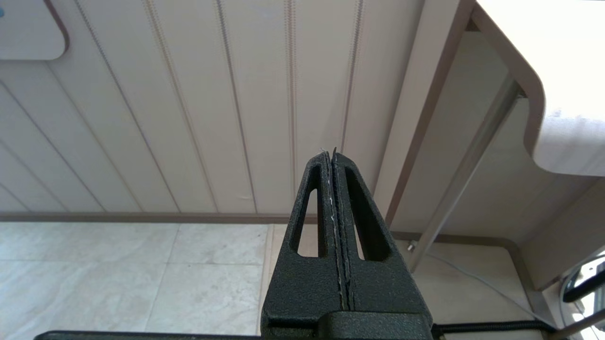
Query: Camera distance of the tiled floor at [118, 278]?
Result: In camera coordinates, the tiled floor at [118, 278] has a depth of 82.9 cm.
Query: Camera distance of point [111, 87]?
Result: In camera coordinates, point [111, 87] has a depth of 61.6 cm.
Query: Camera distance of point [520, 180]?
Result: In camera coordinates, point [520, 180] has a depth of 72.2 cm.
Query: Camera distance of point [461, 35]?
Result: In camera coordinates, point [461, 35] has a depth of 36.4 cm.
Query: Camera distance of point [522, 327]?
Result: In camera coordinates, point [522, 327] has a depth of 76.5 cm.
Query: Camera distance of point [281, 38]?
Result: In camera coordinates, point [281, 38] has a depth of 55.0 cm.
